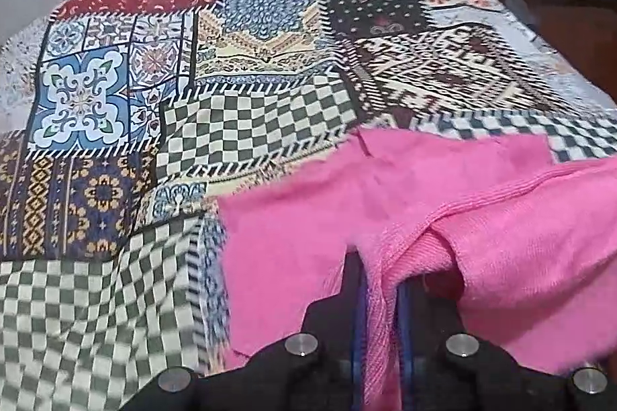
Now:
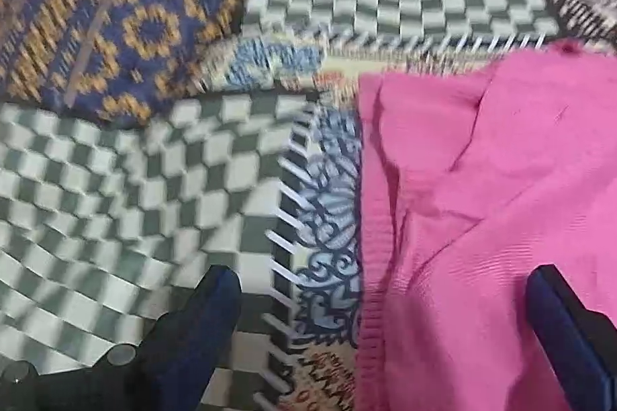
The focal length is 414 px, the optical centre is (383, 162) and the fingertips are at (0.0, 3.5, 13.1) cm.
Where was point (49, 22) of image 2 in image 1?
[34, 199]
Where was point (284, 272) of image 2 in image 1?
[198, 315]
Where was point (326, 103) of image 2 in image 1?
[207, 217]
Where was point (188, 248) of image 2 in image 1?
[151, 317]
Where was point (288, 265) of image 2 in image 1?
[199, 311]
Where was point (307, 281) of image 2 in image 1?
[209, 316]
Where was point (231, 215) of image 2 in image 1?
[168, 292]
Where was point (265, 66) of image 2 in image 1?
[173, 202]
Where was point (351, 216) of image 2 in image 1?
[222, 277]
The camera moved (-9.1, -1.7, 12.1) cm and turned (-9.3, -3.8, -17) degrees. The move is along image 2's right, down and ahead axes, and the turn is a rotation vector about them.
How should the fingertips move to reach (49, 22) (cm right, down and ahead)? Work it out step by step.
In image 1: (34, 199)
Lens distortion: too large to triangulate
Depth ~ 19.8 cm
Right of the camera ~ -22.5 cm
Down from the camera ~ -9.4 cm
From the fingertips = (right, down, depth) - fingertips = (-22.5, -9.4, 19.8) - (0.0, 3.5, 13.1) = (-22.5, -12.9, 6.7) cm
Between the fingers? no
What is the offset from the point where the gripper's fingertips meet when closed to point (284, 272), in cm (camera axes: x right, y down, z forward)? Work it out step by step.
In image 1: (198, 315)
Lens distortion: too large to triangulate
Depth ~ 14.3 cm
Right of the camera ~ -3.6 cm
Down from the camera ~ 4.0 cm
From the fingertips = (right, down, depth) - fingertips = (-3.6, 4.0, 14.3) - (0.0, 3.5, 13.1) = (-3.6, 0.5, 1.2) cm
Between the fingers? maybe
